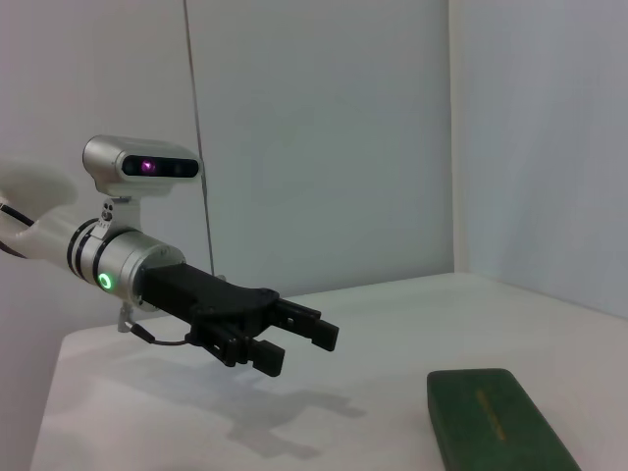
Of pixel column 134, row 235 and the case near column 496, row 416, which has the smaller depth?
the case near column 496, row 416
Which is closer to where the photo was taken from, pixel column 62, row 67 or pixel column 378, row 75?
pixel column 62, row 67
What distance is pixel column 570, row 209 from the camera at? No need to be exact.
71 centimeters
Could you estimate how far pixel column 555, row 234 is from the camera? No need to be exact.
73 centimeters
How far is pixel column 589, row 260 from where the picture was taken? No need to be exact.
69 centimeters
